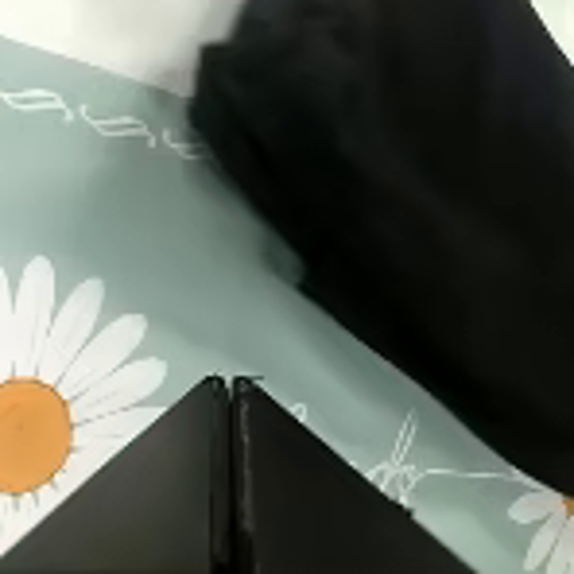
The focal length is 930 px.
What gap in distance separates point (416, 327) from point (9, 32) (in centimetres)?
21.3

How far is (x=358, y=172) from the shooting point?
395 mm

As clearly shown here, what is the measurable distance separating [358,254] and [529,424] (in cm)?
12.9

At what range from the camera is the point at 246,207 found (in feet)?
1.219

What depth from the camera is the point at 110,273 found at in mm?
332

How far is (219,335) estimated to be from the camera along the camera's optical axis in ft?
1.182

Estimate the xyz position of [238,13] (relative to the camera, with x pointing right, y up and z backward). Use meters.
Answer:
(-0.019, 0.110, -0.372)

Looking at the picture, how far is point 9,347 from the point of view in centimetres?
30.8

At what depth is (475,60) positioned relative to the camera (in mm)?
432

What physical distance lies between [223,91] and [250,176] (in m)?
0.035

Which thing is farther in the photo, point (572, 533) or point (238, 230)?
point (572, 533)

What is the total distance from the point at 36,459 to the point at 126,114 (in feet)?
0.418

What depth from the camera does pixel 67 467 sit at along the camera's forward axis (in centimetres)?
31.9

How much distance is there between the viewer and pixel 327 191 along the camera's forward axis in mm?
389

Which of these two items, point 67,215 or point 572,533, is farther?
point 572,533

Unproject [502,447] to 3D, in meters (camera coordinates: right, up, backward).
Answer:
(0.104, -0.078, -0.458)

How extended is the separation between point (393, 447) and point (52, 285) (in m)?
0.176

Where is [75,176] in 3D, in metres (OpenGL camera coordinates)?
(-0.075, 0.039, -0.326)

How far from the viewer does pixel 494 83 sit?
0.438 m

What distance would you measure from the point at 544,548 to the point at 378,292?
171mm
